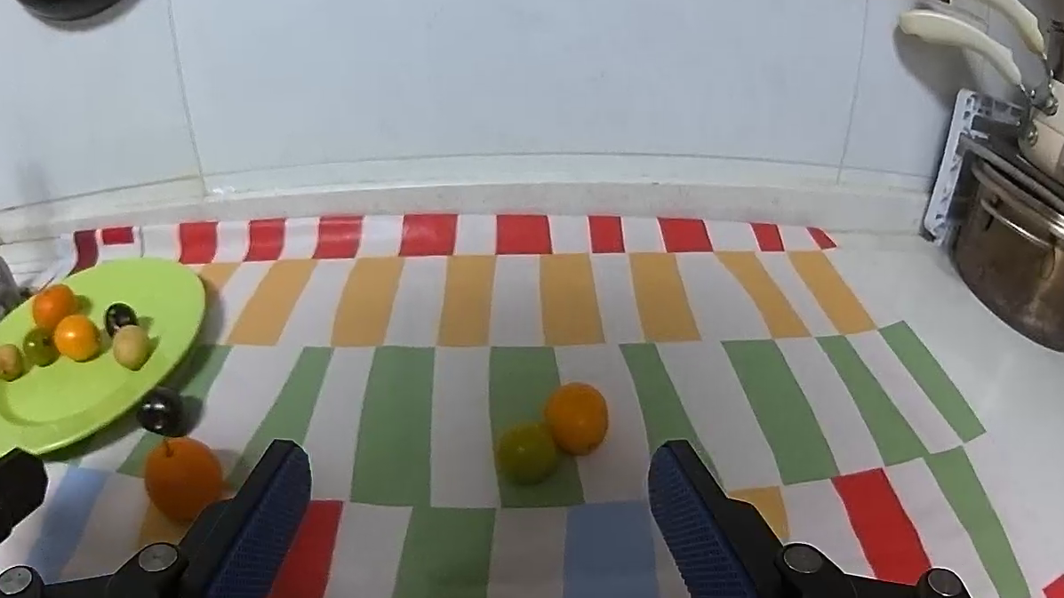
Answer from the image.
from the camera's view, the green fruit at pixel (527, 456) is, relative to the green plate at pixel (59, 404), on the right.
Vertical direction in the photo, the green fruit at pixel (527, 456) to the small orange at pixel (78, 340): up.
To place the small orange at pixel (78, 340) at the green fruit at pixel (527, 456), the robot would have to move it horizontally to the right in the image.
